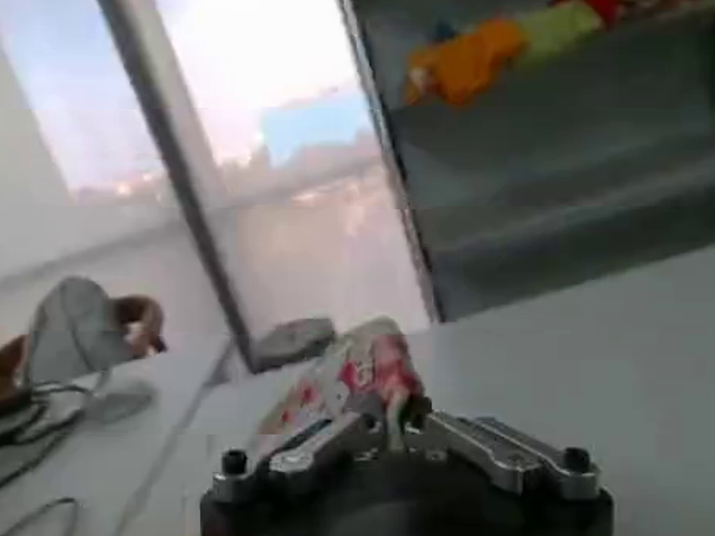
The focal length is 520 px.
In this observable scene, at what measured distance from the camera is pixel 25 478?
0.61 meters

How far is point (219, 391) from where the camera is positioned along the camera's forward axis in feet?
2.22

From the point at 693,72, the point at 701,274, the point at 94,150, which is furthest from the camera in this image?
the point at 94,150

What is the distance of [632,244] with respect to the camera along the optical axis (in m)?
1.51

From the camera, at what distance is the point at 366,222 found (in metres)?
1.74

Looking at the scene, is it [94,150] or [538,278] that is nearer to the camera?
[538,278]

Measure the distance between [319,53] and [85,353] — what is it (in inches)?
44.27

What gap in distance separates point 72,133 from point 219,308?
2.502 ft

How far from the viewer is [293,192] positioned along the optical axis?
1.73 m

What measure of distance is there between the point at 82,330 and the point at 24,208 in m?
0.63

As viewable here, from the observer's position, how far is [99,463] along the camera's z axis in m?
0.59

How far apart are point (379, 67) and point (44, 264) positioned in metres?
1.37

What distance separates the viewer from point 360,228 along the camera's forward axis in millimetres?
1746

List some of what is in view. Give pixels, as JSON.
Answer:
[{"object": "cloth", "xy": [344, 378]}]

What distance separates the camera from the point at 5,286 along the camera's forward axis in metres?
1.88

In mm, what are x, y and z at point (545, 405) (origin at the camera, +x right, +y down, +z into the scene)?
(161, 118, 439)

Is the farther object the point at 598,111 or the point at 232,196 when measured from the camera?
the point at 232,196

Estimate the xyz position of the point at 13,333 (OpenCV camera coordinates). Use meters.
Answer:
(-1.297, 0.248, 1.927)
